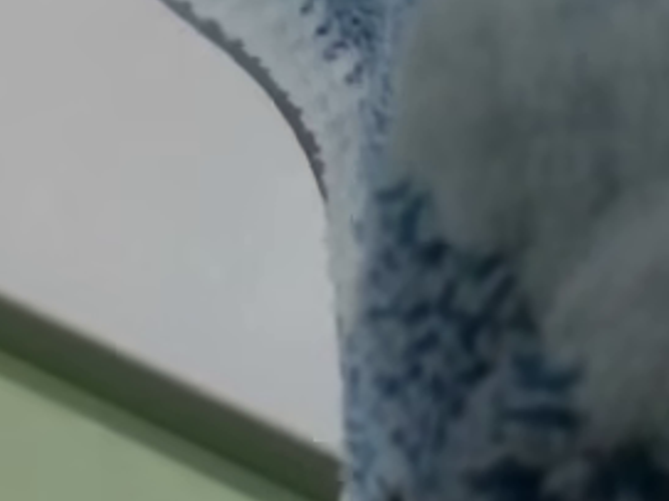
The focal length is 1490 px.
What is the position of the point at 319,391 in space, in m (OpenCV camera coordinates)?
(-0.003, 0.030, 0.323)

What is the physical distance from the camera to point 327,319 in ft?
1.032

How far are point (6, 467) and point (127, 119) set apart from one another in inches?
4.03

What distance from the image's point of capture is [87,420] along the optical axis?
35.2cm

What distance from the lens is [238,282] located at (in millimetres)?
322

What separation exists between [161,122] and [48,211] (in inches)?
1.62

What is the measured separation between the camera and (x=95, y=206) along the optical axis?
0.332 m

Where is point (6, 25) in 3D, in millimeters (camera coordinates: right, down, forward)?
(-69, -48, 324)

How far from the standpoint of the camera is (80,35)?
0.316m

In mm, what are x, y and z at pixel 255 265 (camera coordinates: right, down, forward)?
(-17, 3, 317)

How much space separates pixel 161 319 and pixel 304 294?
0.039m

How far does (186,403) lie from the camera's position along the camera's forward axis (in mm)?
340

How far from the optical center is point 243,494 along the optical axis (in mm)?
339

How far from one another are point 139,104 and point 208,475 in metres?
0.086

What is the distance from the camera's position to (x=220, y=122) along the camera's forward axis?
307mm

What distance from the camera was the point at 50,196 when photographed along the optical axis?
0.337m

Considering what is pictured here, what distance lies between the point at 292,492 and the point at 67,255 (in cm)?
7.3

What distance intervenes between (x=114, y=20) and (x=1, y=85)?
0.119 ft
